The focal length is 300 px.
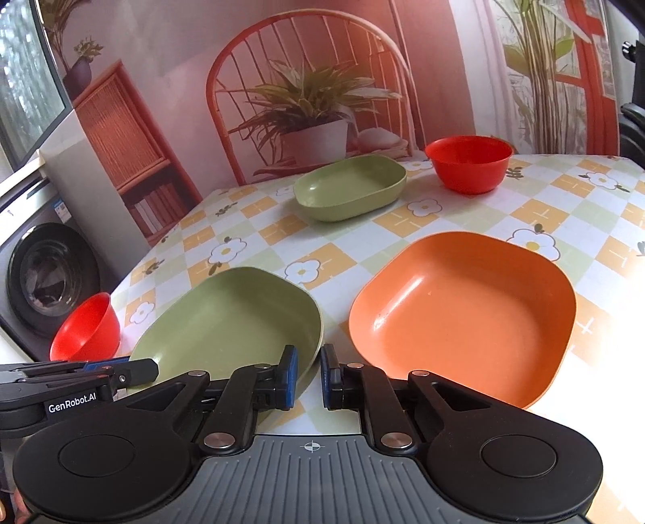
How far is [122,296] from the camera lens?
40.6 centimetres

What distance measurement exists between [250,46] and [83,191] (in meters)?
1.061

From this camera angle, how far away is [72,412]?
0.359 ft

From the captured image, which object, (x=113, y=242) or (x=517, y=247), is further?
(x=113, y=242)

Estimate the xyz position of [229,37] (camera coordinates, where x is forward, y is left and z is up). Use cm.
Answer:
(41.4, 15.1, 45.7)

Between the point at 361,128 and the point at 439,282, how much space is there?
44.1cm

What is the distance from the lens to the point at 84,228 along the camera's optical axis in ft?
3.679

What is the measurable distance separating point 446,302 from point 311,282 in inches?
5.11

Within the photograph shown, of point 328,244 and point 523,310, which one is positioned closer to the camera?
point 523,310

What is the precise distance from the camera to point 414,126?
0.519 meters

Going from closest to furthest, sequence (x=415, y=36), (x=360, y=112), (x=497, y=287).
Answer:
(x=497, y=287) < (x=415, y=36) < (x=360, y=112)

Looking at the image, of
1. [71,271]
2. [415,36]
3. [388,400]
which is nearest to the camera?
[388,400]

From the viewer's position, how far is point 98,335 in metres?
0.265

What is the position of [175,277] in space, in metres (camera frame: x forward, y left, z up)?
(0.389, 0.185, 0.004)

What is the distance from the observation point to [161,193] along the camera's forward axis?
685mm

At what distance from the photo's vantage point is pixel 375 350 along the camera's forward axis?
191mm

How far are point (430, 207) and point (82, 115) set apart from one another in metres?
0.801

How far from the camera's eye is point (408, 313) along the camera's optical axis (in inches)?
8.61

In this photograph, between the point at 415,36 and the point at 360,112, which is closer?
the point at 415,36

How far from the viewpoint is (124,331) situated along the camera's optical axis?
333mm

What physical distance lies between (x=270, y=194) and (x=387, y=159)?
0.212 metres

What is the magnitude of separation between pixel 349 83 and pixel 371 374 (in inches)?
22.04

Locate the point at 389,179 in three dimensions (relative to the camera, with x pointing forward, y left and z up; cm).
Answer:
(38.6, -10.9, 13.8)
